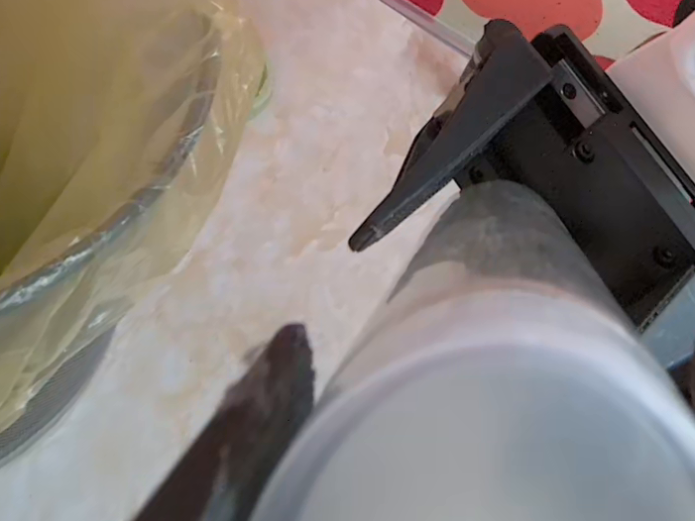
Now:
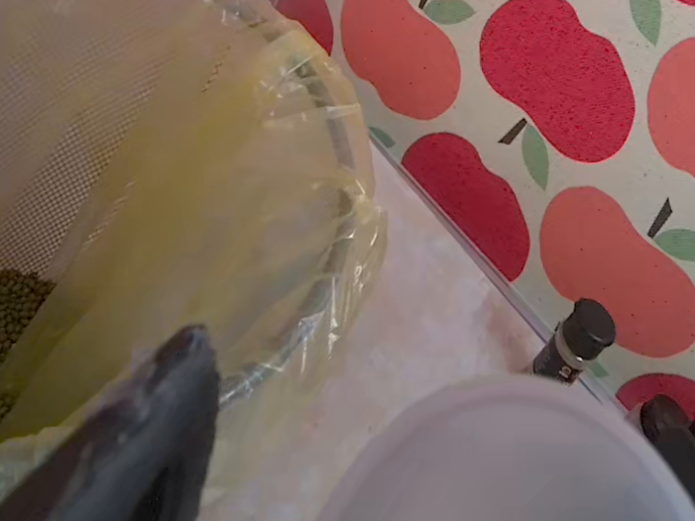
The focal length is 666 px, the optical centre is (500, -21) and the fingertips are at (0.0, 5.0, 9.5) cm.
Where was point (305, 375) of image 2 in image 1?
[202, 178]
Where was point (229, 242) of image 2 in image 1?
[111, 78]
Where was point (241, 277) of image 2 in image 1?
[128, 109]
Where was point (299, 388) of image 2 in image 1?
[199, 189]
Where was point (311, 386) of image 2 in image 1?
[218, 178]
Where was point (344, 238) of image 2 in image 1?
[211, 56]
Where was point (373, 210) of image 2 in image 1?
[235, 23]
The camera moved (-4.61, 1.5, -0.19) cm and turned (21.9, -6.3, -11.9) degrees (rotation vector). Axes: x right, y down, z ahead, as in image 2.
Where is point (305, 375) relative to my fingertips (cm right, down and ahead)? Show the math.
Match in image 1: (202, 178)
Lens distortion: small
With the camera's turn undone = (202, 178) rotated by (-21.9, 6.3, 11.9) degrees = (171, 411)
Parallax in x = 171 - 305 = -134 px
Pixels from centre = 171 - 500 = -329 px
Depth = (focal length * move right - pixels from centre * move ahead) / parallax = (666 * (-4.61) - (-329) * (-0.19)) / (-134) = (-3070.26 - 62.51) / (-134) = -3132.77 / (-134) = 23.4 cm
Right of the camera: about -6.8 cm
Down from the camera: about 13.1 cm
Offset = (right, down, depth) - fingertips = (-6.8, 13.1, 23.4) - (0.0, 5.0, 9.5) = (-6.8, 8.1, 13.9) cm
Would the fingertips close on that exact spot? no
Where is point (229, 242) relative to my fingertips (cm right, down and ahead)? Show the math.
Match in image 1: (111, 78)
Lens distortion: small
With the camera's turn undone = (111, 78) rotated by (-21.9, 6.3, 11.9) degrees = (127, 266)
Parallax in x = 127 - 229 = -102 px
Pixels from centre = 127 - 500 = -373 px
Depth = (focal length * move right - pixels from centre * move ahead) / parallax = (666 * (-4.61) - (-373) * (-0.19)) / (-102) = (-3070.26 - 70.87) / (-102) = -3141.13 / (-102) = 30.8 cm
Right of the camera: about -12.5 cm
Down from the camera: about 11.4 cm
Offset = (right, down, depth) - fingertips = (-12.5, 11.4, 30.8) - (0.0, 5.0, 9.5) = (-12.5, 6.4, 21.3) cm
Would the fingertips close on that exact spot? no
